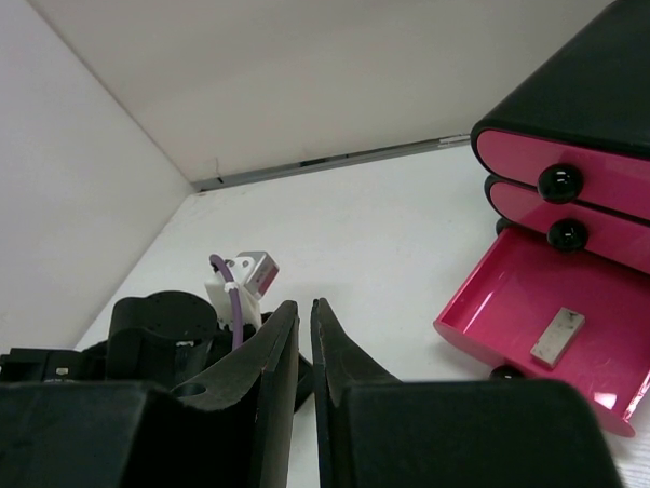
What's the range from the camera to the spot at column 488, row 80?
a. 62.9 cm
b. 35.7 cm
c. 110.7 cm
a.

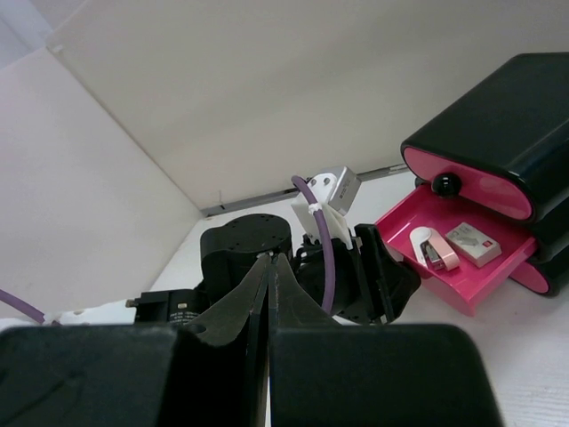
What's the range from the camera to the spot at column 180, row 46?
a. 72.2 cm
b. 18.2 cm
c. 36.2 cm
a.

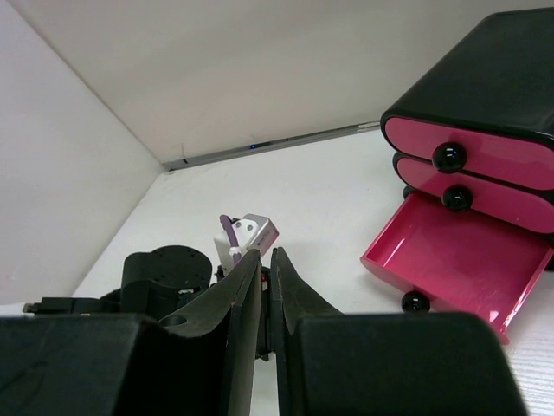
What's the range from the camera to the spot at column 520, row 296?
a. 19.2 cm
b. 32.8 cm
b.

